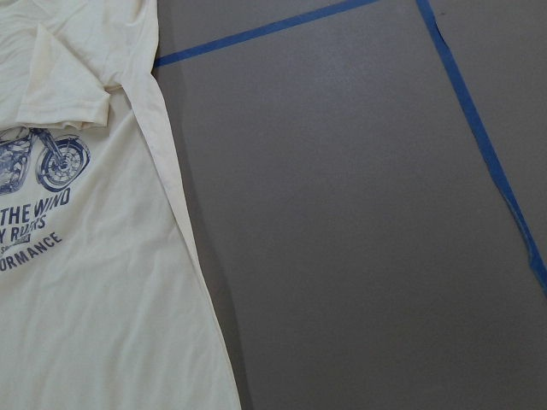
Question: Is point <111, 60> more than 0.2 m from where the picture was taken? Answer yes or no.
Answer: yes

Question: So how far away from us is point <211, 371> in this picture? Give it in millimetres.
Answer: about 283 mm

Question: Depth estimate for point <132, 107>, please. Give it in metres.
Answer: about 0.348 m

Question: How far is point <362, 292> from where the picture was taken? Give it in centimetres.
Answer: about 28.5 cm

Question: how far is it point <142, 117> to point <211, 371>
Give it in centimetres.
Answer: about 21.6 cm

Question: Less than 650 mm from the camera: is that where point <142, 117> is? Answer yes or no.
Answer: yes

